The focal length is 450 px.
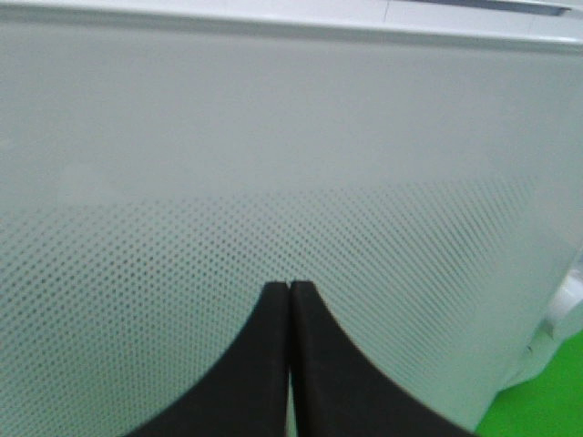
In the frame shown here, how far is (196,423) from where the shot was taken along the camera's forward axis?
0.199 ft

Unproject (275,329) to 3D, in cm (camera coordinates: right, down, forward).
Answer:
(-0.3, 2.7, 9.2)

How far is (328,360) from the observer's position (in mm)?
80

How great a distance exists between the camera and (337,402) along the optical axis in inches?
2.61

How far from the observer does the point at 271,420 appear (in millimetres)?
61

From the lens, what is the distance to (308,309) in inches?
3.91

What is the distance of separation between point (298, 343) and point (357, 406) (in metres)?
0.03

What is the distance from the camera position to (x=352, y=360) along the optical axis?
80 millimetres

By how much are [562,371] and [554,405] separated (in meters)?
0.06

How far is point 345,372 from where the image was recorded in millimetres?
76

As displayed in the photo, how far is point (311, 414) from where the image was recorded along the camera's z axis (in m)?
0.07

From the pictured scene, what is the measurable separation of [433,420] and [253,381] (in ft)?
0.09

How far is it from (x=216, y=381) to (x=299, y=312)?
1.13 inches

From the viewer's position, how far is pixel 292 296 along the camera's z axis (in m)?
0.11

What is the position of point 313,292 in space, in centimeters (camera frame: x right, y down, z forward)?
(0.6, 2.3, 11.0)

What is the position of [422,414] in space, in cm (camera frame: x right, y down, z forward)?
(1.9, 3.0, 6.3)
